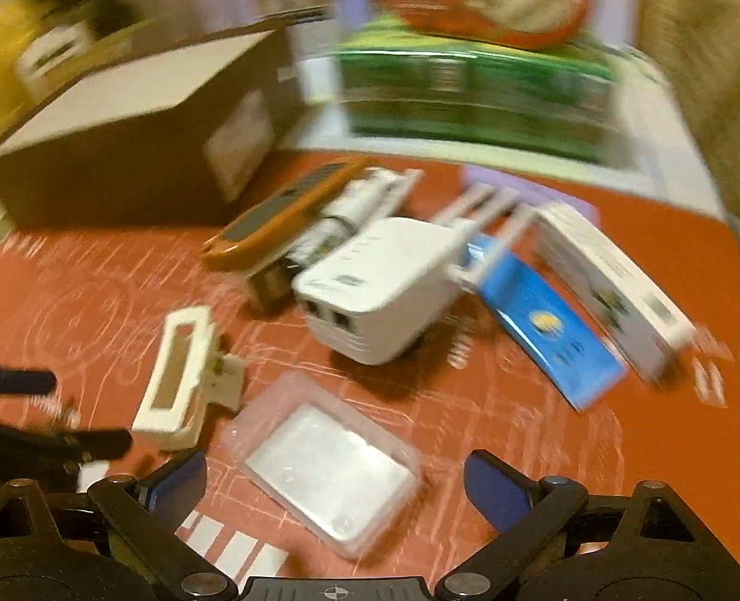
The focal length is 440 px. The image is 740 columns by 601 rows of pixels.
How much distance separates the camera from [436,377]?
0.245 metres

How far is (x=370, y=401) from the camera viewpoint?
0.785ft

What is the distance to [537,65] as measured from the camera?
1.081 feet

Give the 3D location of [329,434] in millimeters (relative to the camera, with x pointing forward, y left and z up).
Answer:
(222, 20, -68)

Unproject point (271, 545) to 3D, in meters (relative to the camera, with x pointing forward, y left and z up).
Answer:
(0.188, 0.046, -0.116)

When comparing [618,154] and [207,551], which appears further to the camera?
[618,154]

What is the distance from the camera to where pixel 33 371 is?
9.04 inches

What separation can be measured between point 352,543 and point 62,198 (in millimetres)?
430

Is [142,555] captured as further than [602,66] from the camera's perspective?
No

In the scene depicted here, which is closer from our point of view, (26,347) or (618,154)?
(26,347)

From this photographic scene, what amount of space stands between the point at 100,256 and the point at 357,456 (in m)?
0.318

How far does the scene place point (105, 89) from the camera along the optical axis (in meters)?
0.524

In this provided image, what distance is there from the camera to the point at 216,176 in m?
0.344

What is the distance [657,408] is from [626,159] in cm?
28.0

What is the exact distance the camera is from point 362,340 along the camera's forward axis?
209 millimetres

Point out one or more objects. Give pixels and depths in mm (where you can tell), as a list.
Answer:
- red mat [605,443]: 205 mm
- clear plastic case [331,463]

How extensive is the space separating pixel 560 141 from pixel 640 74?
0.372 metres

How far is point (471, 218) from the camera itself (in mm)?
306
